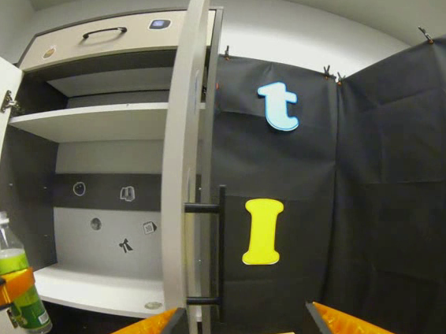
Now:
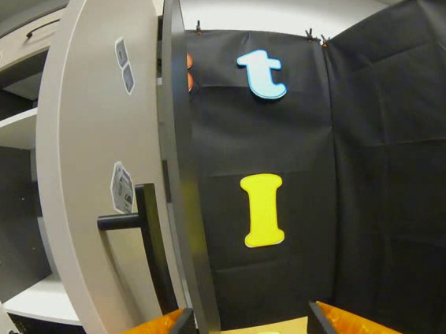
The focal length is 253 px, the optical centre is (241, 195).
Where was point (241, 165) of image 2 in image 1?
[248, 189]
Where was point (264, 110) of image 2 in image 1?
[275, 140]
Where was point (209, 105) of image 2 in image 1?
[227, 129]
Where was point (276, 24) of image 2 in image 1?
[297, 58]
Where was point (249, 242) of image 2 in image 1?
[246, 259]
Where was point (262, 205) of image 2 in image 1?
[263, 227]
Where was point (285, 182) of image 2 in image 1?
[286, 209]
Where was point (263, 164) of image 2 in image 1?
[268, 190]
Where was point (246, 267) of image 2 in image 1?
[240, 282]
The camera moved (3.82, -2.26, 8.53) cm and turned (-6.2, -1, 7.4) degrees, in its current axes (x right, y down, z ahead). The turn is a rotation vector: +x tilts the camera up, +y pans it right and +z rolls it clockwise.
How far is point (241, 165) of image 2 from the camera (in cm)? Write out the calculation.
Same point in image 1: (248, 189)
Lens distortion: small
With the camera's turn undone = (248, 189) rotated by (6.2, 1, -7.4) degrees = (250, 160)
Parallax in x = 250 - 241 = 9 px, too small to triangulate
Estimated depth ≈ 102.2 cm
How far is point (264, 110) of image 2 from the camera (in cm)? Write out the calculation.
Same point in image 1: (275, 140)
Lens distortion: too large to triangulate
Estimated depth ≈ 103.6 cm
